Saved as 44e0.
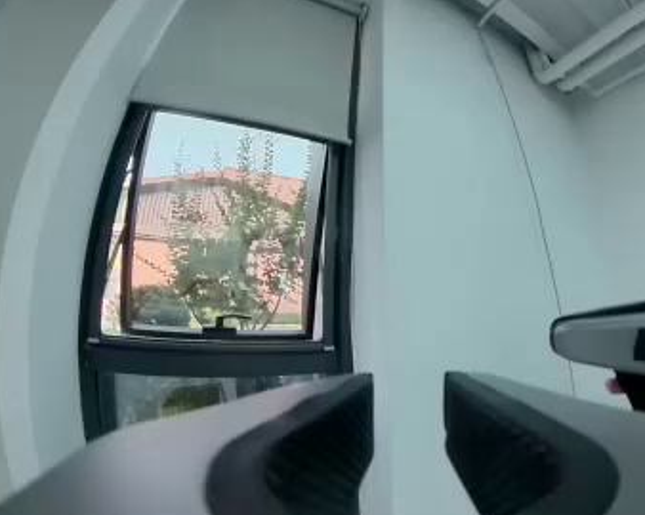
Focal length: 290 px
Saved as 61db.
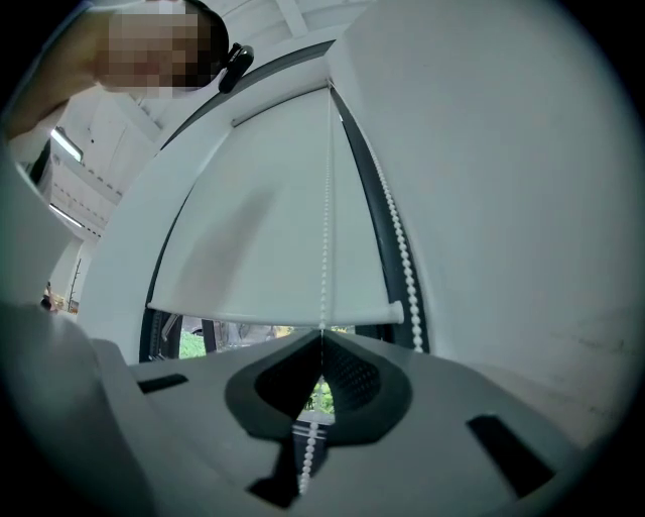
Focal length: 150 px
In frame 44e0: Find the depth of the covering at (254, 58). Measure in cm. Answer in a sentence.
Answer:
Its depth is about 91.2 cm.
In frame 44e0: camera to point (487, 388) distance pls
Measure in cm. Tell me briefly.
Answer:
Roughly 8.3 cm from the viewpoint.
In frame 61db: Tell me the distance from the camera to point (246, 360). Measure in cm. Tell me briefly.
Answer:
Roughly 6.0 cm.
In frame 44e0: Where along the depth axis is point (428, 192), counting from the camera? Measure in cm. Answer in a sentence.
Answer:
Point (428, 192) sits about 77.2 cm away.
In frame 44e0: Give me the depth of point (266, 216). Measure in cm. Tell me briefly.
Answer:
Looks like 106.8 cm.
